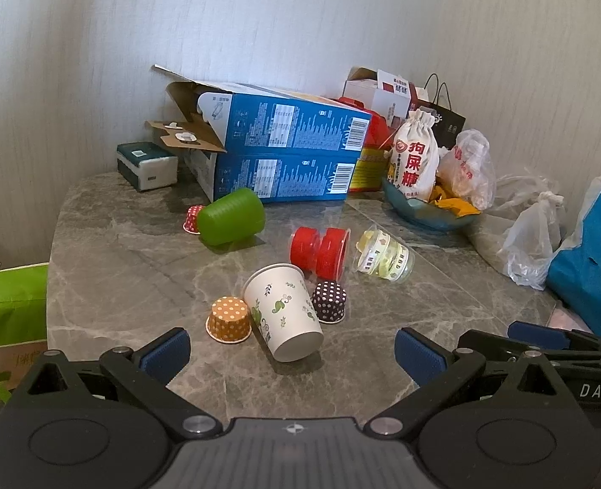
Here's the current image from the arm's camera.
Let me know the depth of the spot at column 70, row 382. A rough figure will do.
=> 0.06 m
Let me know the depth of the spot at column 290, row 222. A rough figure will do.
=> 0.57 m
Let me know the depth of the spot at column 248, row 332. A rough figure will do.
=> 0.33 m
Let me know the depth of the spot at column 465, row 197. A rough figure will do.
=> 0.63 m
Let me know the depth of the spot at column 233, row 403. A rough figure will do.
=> 0.25 m
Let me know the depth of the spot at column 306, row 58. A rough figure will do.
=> 0.76 m
